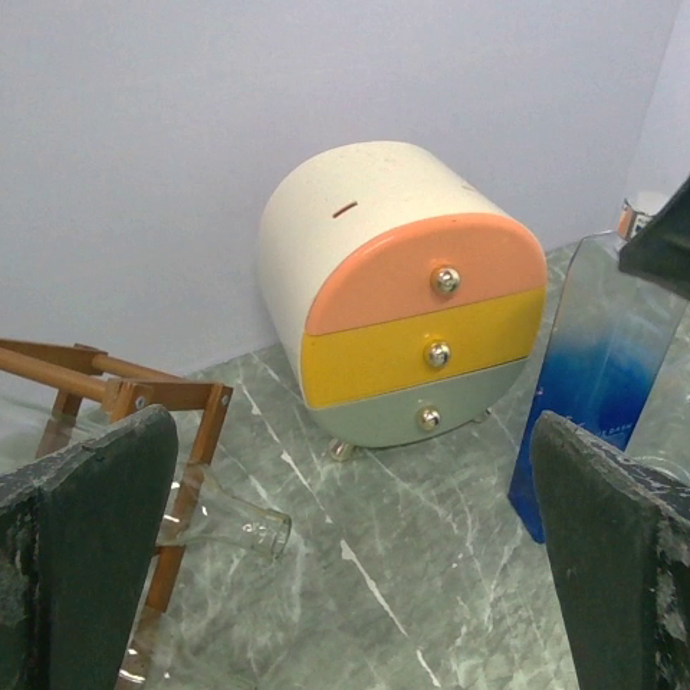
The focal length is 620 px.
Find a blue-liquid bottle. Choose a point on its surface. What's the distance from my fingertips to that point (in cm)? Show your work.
Where the fingertips would meet: pixel (350, 422), depth ≈ 14.9 cm
Blue-liquid bottle: pixel (617, 312), depth ≈ 39.0 cm
Forward = object depth - fingertip depth = 39.0 - 14.9 = 24.1 cm
Right of the fingertips ≈ 15.8 cm
Down from the fingertips ≈ -4.0 cm
Total distance = √(forward² + right² + down²) = √(24.1² + 15.8² + (-4.0)²) = 29.1 cm
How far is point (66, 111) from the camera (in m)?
0.50
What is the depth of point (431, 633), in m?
0.48
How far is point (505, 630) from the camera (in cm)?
48.3
